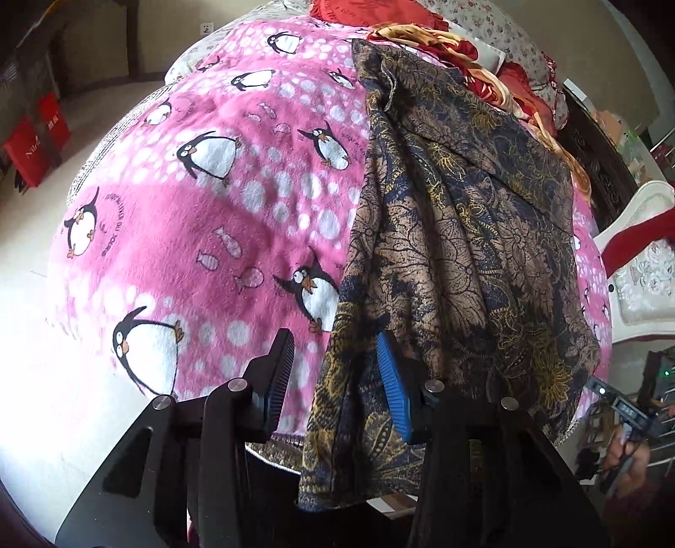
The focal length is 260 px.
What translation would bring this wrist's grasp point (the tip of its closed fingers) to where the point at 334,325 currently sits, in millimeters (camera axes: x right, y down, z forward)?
(0, -4, 30)

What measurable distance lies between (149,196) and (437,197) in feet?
0.81

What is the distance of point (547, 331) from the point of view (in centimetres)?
23.0

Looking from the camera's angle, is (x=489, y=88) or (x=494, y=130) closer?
(x=494, y=130)

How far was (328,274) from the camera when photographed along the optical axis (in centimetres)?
18.0

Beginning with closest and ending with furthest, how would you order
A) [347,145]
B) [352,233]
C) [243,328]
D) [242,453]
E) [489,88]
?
[242,453] < [243,328] < [352,233] < [347,145] < [489,88]

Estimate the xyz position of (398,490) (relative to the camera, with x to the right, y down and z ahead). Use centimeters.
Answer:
(4.4, 14.8, 12.9)

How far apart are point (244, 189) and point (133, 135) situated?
0.15 m

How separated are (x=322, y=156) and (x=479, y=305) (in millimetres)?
194

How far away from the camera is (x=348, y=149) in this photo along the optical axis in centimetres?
22.9

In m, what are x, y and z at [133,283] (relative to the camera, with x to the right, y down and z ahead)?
(-0.116, 0.004, 0.118)

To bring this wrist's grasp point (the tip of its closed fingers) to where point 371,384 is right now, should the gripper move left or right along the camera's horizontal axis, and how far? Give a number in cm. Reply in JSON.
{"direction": "right", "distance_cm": 2.3}

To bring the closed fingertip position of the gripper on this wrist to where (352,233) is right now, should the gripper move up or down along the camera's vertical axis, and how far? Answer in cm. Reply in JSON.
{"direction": "up", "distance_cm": 6.7}

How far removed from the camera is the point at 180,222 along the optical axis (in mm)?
138

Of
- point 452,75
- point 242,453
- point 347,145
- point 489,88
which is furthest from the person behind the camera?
point 489,88

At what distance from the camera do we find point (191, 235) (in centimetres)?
13.9

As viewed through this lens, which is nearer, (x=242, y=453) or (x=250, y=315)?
(x=242, y=453)

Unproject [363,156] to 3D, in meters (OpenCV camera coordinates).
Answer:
(0.029, -0.117, 0.235)

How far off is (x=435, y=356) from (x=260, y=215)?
158 millimetres

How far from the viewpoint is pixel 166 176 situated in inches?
5.72

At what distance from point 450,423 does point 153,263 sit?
160 mm

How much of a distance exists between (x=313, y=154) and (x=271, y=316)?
144mm

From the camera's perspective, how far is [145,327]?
11.3 centimetres

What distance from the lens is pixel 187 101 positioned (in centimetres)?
18.9

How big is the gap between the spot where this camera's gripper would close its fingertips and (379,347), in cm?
2.8

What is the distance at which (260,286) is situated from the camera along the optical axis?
15.4 centimetres

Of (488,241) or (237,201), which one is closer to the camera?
(237,201)
